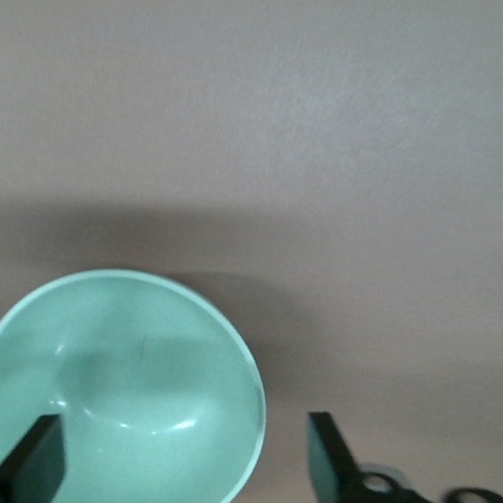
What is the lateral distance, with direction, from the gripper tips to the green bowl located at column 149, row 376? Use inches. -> 1.0 inches to the left.
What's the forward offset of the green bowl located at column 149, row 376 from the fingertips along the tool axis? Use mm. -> 89 millimetres.
